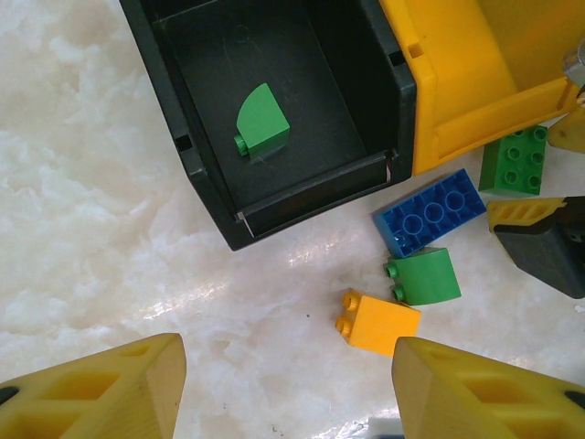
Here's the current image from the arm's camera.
If this photo were mirrored horizontally, which would appear on the right, the blue lego at pixel 409,224 or the sloped green lego at pixel 262,125? the sloped green lego
Were the wrist camera rolled upside down about its lens axis, would the blue lego at pixel 409,224 show up to the right or left of the sloped green lego at pixel 262,125? left
